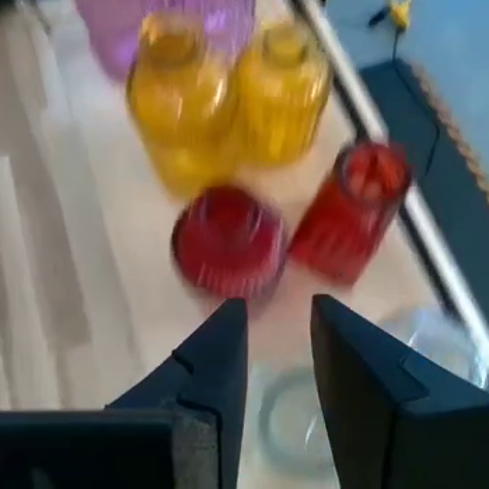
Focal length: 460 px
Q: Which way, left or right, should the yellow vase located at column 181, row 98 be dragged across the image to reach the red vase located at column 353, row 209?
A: right
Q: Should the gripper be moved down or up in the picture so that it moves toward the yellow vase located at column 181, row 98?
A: up
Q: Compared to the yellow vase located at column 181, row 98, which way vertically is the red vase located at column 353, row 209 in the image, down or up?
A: down
